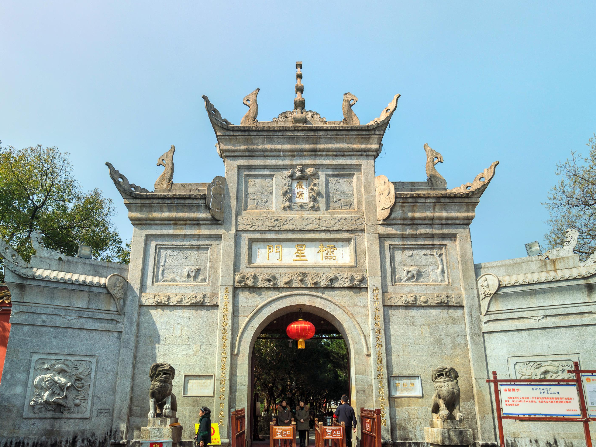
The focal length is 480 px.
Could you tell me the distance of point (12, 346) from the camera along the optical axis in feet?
30.1

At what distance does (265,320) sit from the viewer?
10168mm

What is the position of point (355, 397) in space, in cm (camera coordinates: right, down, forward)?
(115, 349, 968)

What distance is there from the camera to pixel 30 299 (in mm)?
9459

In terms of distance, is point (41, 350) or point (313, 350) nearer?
point (41, 350)

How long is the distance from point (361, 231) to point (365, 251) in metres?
0.47

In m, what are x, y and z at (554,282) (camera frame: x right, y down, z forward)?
(5.04, 1.15, 9.49)

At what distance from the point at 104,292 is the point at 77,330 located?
2.98 feet

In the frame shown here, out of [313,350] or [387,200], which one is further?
[313,350]

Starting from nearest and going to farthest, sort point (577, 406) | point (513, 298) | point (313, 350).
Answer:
point (577, 406) → point (513, 298) → point (313, 350)

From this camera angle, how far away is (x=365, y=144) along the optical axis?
1126 cm

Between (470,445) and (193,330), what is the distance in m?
5.96

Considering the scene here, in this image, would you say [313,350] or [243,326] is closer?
[243,326]

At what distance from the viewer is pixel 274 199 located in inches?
432

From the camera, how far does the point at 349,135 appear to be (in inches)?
443

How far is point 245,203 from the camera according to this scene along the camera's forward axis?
35.9ft

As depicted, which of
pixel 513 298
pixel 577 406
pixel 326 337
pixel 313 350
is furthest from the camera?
pixel 313 350

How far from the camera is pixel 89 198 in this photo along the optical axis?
19.5 metres

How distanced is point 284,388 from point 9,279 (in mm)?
16030

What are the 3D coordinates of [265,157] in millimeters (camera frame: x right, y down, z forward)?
(-775, -1560, 11237)

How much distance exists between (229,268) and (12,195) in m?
11.3

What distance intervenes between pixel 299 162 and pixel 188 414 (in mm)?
5913

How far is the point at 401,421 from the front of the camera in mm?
9477
